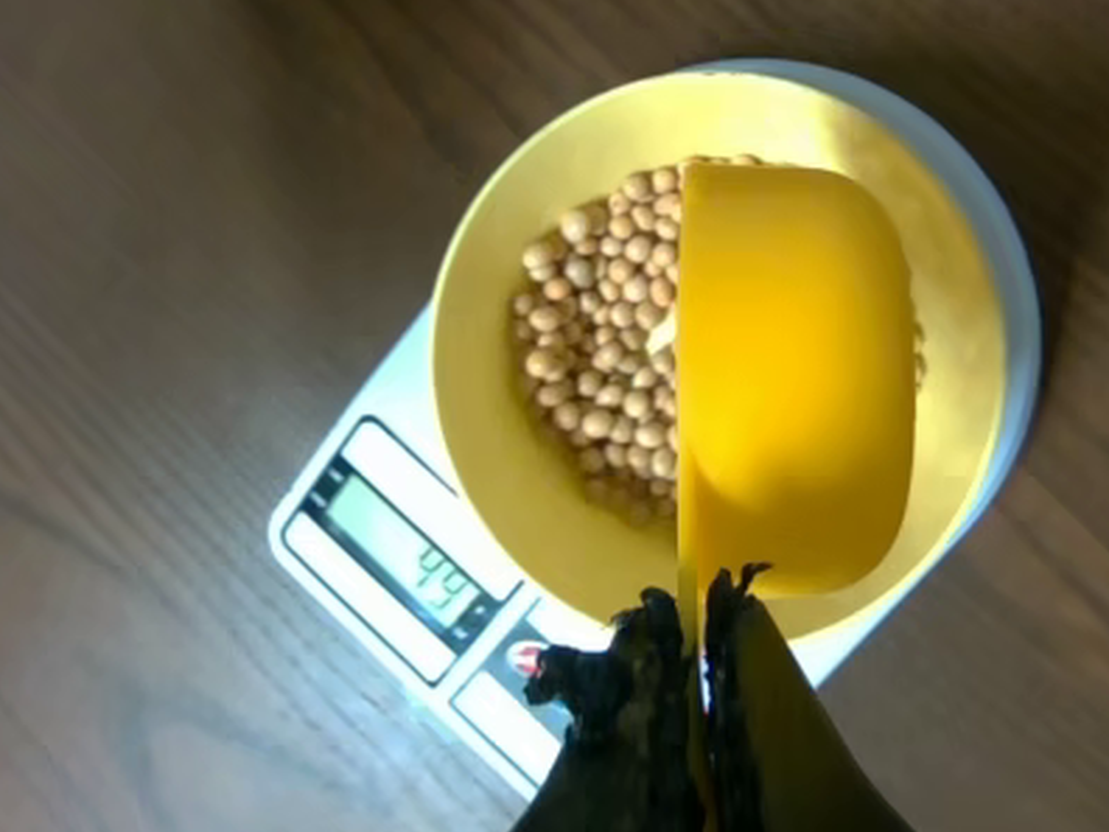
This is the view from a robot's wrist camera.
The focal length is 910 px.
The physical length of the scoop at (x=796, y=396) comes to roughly six centimetres.
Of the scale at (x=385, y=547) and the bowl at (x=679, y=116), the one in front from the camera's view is the bowl.
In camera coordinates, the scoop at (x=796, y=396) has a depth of eleven centimetres.
